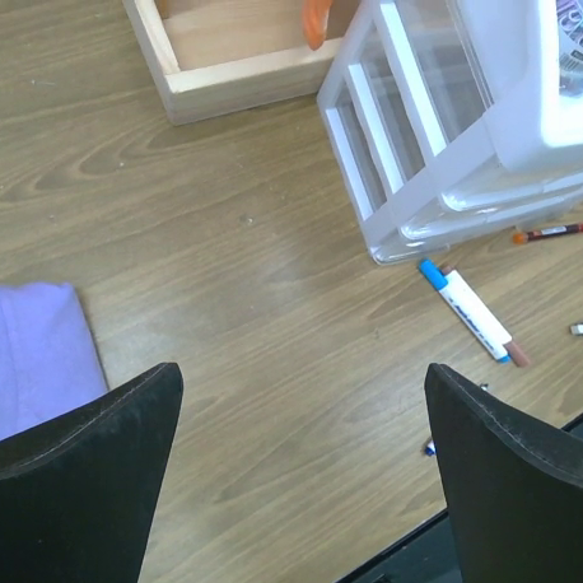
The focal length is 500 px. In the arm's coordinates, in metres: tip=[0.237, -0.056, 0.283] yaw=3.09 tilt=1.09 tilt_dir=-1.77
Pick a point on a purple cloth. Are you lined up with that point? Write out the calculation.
Purple cloth: pixel (4, 357)
Where the gripper would land if it went straight down: (229, 399)
Error right in the image ≈ -0.153 m
Error up in the image ≈ 0.025 m
Image right, in the arm's axes = (cos(yaw), sin(yaw)) = (cos(3.09), sin(3.09)) = (-0.999, 0.052)
Image up, in the arm's axes = (-sin(yaw), cos(yaw)) = (-0.052, -0.999)
Move = error right * image right + error up * image up = -0.153 * (-0.999, 0.052) + 0.025 * (-0.052, -0.999) = (0.152, -0.033) m
Goal = tip + move = (0.237, -0.056) + (0.152, -0.033) = (0.389, -0.089) m
Length of the move = sqrt(0.152^2 + (-0.033)^2) = 0.156 m
Lined up (within 0.02 m)? 0.156 >= 0.02, so no
